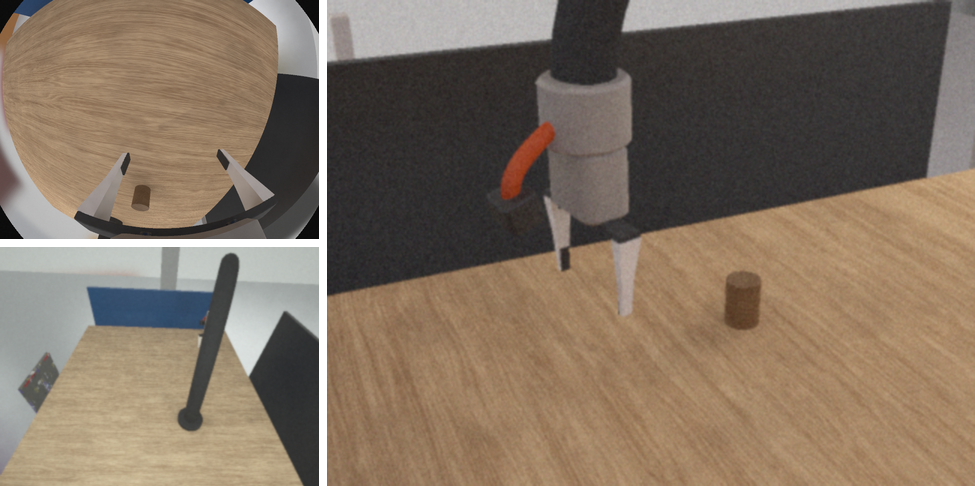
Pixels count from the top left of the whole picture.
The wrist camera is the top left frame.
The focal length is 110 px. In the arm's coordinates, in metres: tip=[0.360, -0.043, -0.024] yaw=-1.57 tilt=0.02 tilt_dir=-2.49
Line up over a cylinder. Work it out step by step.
Cylinder: pixel (141, 198)
Where the gripper would land: (171, 134)
Error right in the picture ~ -0.048 m
Error up in the picture ~ -0.105 m
Picture right, in the arm's axes = (cos(yaw), sin(yaw)) = (cos(-1.57), sin(-1.57)) = (0.001, -1.000)
Picture up, in the arm's axes = (-sin(yaw), cos(yaw)) = (1.000, 0.001)
Move = error right * picture right + error up * picture up = -0.048 * (0.001, -1.000) + (-0.105) * (1.000, 0.001) = (-0.105, 0.048) m
Target = tip + move = (0.360, -0.043) + (-0.105, 0.048) = (0.255, 0.005) m
Distance to move = sqrt((-0.105)**2 + 0.048**2) = 0.115 m
Lined up before the move (within 0.02 m)? 0.115 >= 0.02, so no
